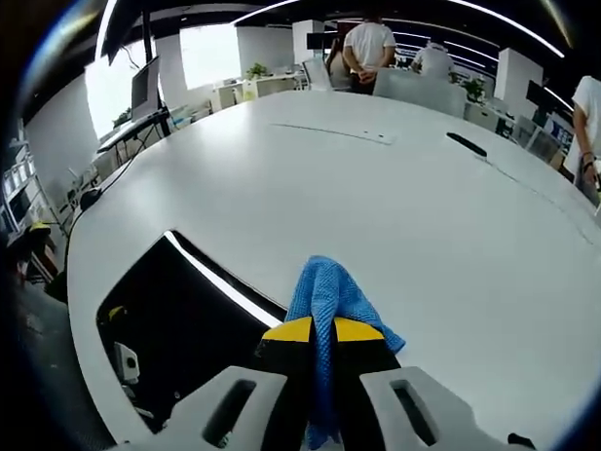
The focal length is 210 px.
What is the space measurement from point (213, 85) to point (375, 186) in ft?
17.478

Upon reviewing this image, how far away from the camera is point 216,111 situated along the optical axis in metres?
3.969

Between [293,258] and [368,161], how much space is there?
0.198 metres

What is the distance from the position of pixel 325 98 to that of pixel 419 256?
2.470 feet

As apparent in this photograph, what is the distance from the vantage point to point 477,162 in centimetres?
28.2

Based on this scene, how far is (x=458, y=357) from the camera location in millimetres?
87

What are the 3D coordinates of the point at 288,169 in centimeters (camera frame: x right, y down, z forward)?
(-1.7, -7.9, 27.9)

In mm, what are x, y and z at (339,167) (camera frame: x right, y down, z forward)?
(53, -81, 271)

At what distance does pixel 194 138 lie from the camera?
0.481m

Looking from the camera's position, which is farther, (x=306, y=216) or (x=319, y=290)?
(x=306, y=216)

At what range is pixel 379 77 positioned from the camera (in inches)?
28.57

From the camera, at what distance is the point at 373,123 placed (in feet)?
1.396

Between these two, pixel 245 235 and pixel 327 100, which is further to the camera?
pixel 327 100

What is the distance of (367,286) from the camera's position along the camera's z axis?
142 millimetres

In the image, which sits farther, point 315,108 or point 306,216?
point 315,108

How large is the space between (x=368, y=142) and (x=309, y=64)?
1999 millimetres

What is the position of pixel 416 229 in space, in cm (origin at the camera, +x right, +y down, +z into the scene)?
(11.3, 0.4, 17.7)

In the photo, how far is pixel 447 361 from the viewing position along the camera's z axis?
3.45 inches

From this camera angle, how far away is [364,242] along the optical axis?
0.173m

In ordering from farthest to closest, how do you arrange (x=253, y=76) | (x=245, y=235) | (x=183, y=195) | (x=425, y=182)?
(x=253, y=76)
(x=183, y=195)
(x=425, y=182)
(x=245, y=235)

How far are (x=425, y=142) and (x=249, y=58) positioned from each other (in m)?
5.859

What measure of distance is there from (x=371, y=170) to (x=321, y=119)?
279mm

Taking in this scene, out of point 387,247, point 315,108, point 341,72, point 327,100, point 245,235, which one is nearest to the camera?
point 387,247
